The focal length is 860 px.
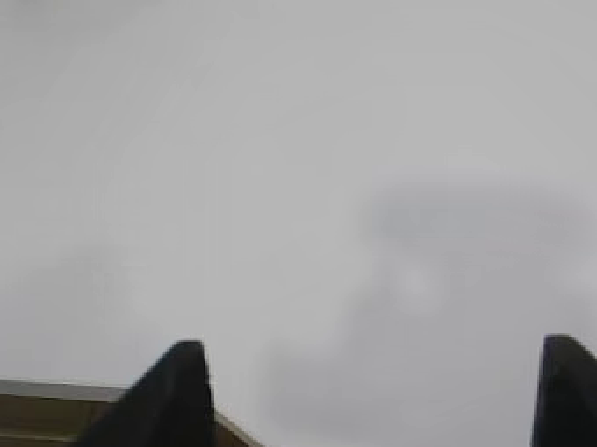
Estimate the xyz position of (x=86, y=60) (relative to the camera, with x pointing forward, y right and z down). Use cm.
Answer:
(47.2, -11.2, -8.7)

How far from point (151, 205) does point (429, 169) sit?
13.4 cm

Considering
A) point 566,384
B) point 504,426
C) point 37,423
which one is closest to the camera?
point 566,384

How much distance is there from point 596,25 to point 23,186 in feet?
1.011

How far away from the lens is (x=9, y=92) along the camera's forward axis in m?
0.463

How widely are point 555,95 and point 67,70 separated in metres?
0.256

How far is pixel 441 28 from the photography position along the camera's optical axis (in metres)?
0.466

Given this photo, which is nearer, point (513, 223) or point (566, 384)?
point (566, 384)

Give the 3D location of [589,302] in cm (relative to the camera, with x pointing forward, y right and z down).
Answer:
(36.9, 12.7, 3.5)

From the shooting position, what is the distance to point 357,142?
42.8cm

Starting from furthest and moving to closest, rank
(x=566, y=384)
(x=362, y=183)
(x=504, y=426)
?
(x=362, y=183) → (x=504, y=426) → (x=566, y=384)

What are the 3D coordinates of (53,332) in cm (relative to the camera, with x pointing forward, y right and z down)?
(38.3, -10.4, 4.7)

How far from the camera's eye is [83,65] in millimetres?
470

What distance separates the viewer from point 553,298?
0.371 meters

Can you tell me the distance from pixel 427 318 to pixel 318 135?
0.114m

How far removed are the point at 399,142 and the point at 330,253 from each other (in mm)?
72

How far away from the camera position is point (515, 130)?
0.424 meters

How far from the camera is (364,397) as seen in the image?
35.4 centimetres

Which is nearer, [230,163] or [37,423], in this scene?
[230,163]

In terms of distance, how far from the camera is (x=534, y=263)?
15.01 inches

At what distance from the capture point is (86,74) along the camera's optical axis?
466mm

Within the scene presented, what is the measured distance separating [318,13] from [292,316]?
0.189 metres
